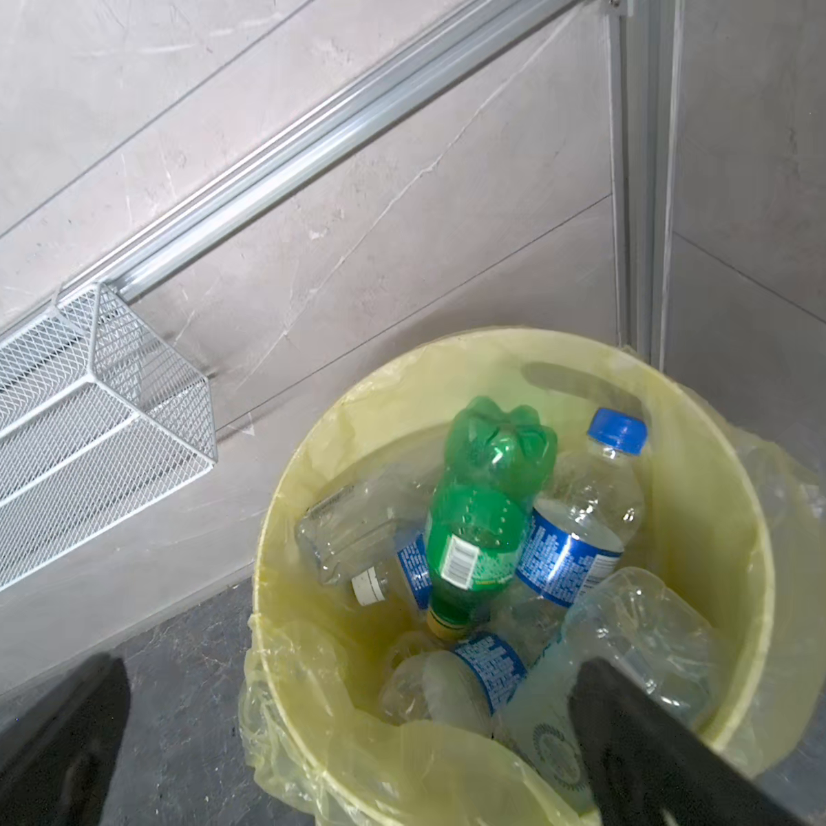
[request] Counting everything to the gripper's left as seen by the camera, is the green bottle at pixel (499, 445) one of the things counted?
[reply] No
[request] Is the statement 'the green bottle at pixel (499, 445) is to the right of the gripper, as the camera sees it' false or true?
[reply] True
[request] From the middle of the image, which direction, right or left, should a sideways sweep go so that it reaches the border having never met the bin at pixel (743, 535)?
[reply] Left
